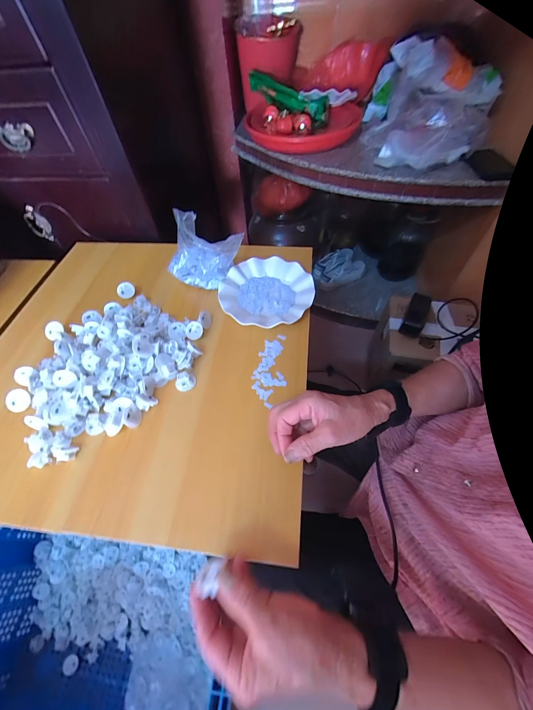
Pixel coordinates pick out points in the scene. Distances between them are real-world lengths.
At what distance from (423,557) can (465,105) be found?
1006 millimetres

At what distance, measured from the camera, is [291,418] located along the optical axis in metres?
0.328

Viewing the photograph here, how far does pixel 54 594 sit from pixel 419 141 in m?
1.413

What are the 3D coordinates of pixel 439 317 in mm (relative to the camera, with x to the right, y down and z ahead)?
(522, -113, 832)

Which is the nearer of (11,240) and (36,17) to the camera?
(36,17)

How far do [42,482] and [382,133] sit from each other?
3.562 feet

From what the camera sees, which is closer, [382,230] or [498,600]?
[498,600]

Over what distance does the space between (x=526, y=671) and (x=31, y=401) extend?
67.9cm

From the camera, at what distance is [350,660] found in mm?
238

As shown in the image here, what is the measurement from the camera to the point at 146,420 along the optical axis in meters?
0.422

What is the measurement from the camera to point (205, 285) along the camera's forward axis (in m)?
0.565

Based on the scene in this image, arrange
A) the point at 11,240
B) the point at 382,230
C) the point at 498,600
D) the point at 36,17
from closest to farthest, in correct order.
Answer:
the point at 498,600, the point at 36,17, the point at 11,240, the point at 382,230

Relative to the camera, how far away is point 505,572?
256 mm

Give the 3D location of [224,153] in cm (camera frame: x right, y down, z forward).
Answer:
(-15.2, -72.2, 99.0)

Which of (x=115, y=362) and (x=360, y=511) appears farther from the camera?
(x=360, y=511)

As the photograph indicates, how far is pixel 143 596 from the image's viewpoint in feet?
2.195

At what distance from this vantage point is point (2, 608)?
0.625 m

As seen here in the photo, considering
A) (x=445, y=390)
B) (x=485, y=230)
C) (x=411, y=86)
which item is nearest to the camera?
(x=445, y=390)

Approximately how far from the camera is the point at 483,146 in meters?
0.701

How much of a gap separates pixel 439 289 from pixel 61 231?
4.023ft

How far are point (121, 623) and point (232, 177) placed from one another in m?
1.427

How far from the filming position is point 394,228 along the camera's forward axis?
1068mm

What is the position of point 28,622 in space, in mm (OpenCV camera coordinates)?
(-584, 657, 679)
